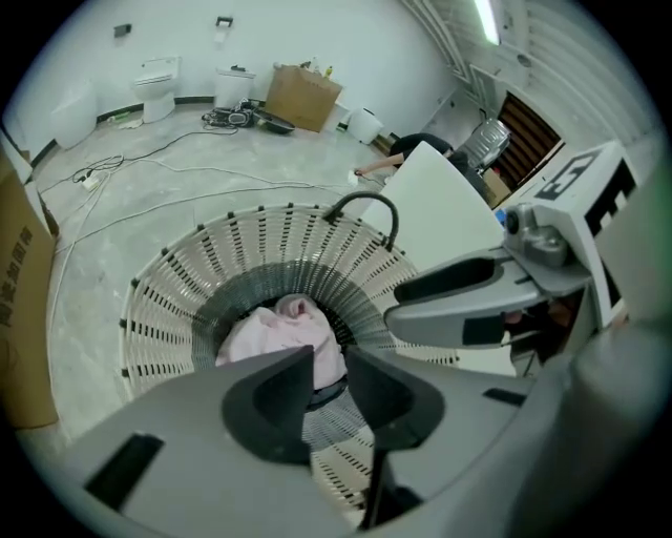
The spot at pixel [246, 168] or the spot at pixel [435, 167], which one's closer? It's the spot at pixel [435, 167].
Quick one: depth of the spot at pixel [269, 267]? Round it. It's 28 cm away.
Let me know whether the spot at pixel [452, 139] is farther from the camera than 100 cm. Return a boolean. true
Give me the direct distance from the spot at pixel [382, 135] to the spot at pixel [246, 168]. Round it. Looks like 352 cm.
